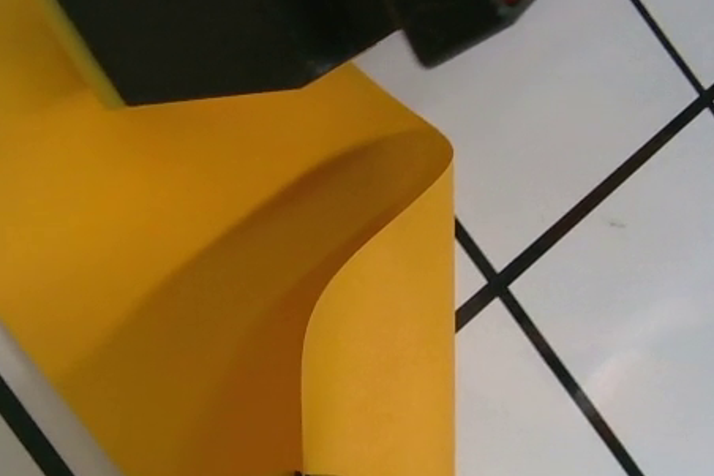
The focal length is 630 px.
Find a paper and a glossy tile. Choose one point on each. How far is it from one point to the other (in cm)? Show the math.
Paper: at (221, 271), depth ≈ 12.7 cm
Glossy tile: at (544, 108), depth ≈ 16.5 cm
Gap in the image plane ≈ 9.2 cm
Depth gap = 16.5 - 12.7 = 3.8 cm
Distance = sqrt(gap in the image plane^2 + depth gap^2) = sqrt(9.2^2 + 3.8^2) = 10.0 cm
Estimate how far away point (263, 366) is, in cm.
12.4
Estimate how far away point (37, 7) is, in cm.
12.8
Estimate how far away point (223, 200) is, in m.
0.131
